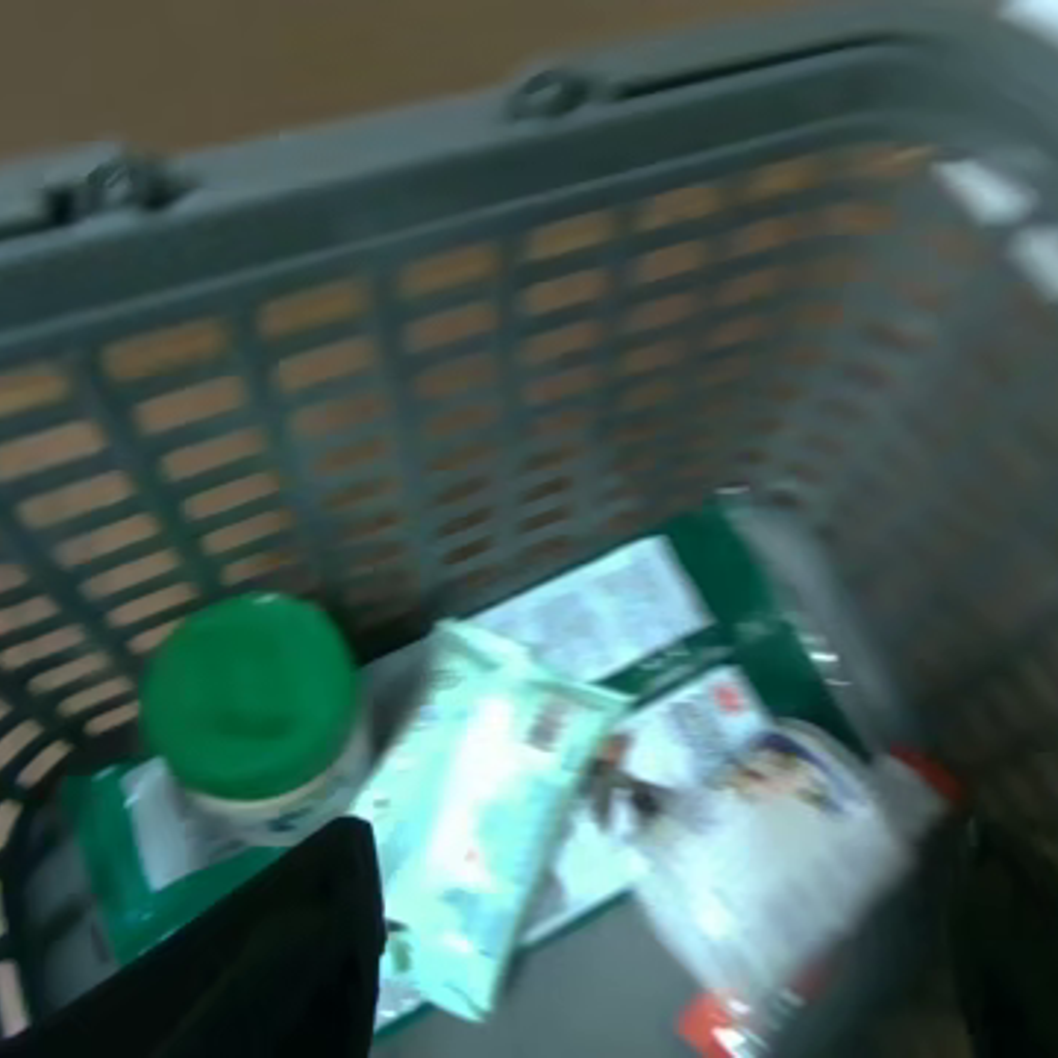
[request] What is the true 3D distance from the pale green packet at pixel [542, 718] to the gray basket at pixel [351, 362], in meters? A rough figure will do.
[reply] 0.18 m
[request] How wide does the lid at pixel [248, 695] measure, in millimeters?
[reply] 68 mm
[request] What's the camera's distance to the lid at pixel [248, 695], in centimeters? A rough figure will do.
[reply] 32 cm
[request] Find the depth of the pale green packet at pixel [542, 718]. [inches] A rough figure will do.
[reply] 15 in
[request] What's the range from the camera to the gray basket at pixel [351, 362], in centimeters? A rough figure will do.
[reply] 27 cm
